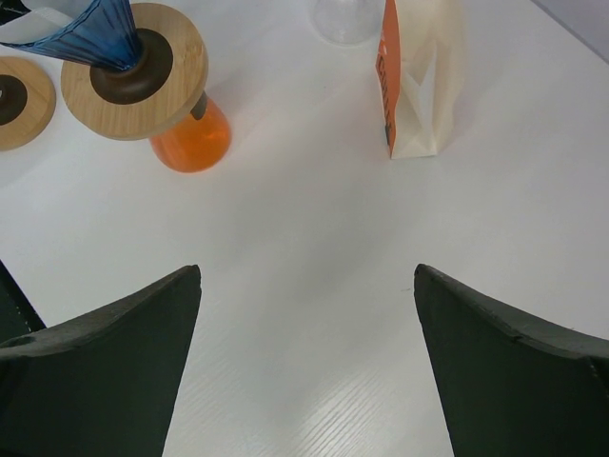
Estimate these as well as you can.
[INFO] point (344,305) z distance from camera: 39.1 centimetres
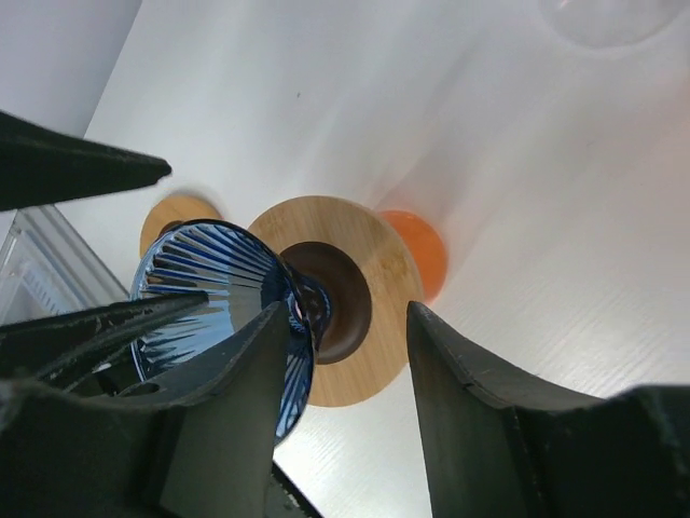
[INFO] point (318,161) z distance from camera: 37.7 centimetres
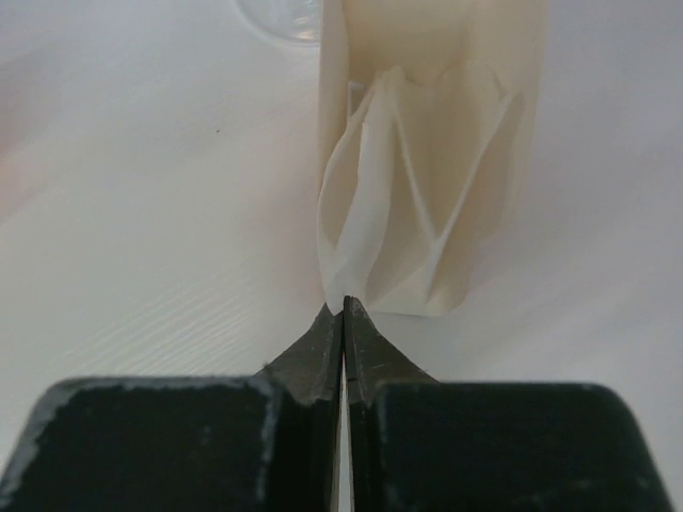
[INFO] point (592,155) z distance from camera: 23.4 centimetres
